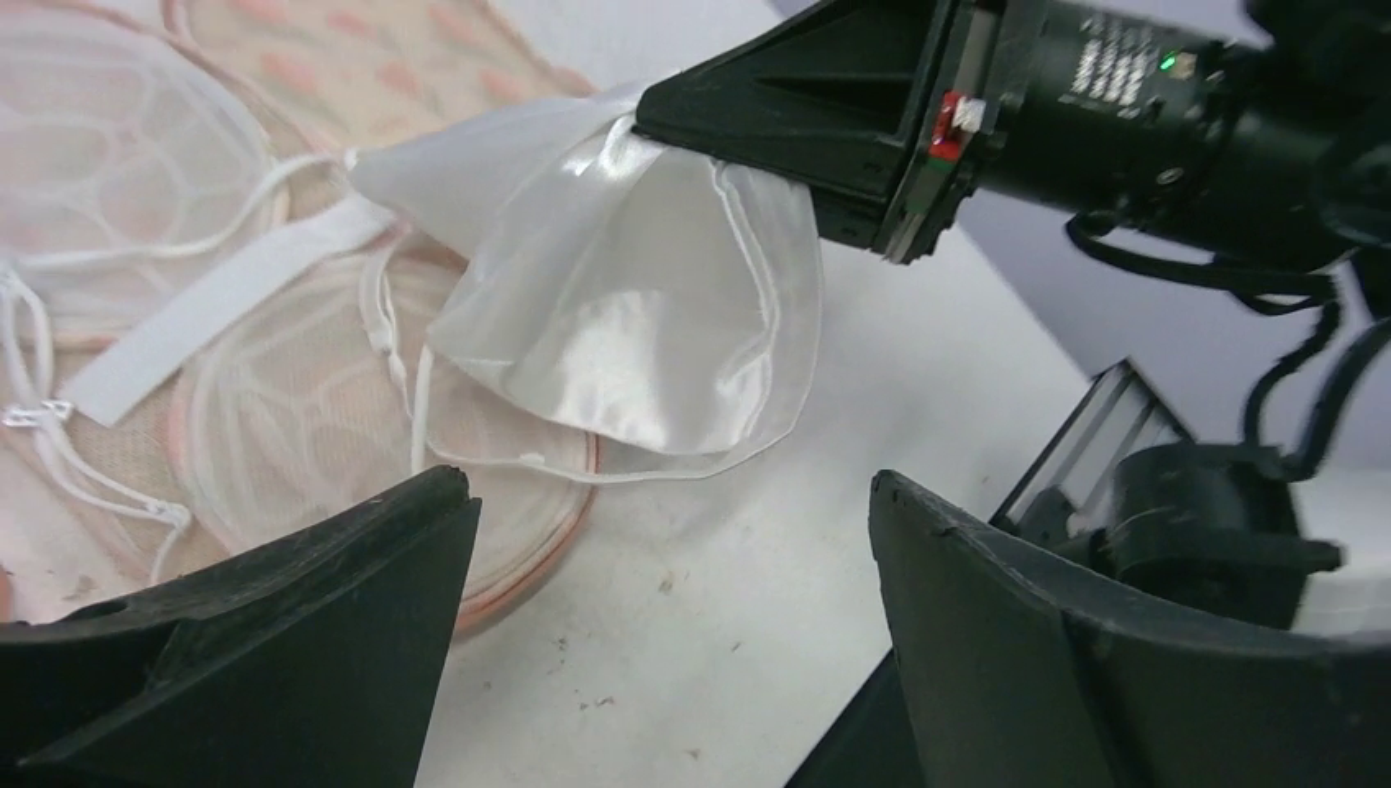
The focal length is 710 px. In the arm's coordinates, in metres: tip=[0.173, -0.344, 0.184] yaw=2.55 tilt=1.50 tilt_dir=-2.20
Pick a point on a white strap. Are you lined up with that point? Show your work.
White strap: at (123, 376)
Going straight down, the gripper lands at: (470, 662)
Offset right in the image ≈ -0.144 m
Offset up in the image ≈ 0.080 m
Image right, in the arm's axes = (cos(yaw), sin(yaw)) = (cos(2.55), sin(2.55)) = (-0.830, 0.558)
Image up, in the arm's axes = (-sin(yaw), cos(yaw)) = (-0.558, -0.830)
Move = offset right × image right + offset up × image up = -0.144 × (-0.830, 0.558) + 0.080 × (-0.558, -0.830) = (0.075, -0.147) m
Goal = tip + move = (0.173, -0.344) + (0.075, -0.147) = (0.248, -0.491) m
Distance to move = √(0.075² + (-0.147)²) = 0.165 m
Lined up (within 0.02 m)? 0.165 ≥ 0.02, so no
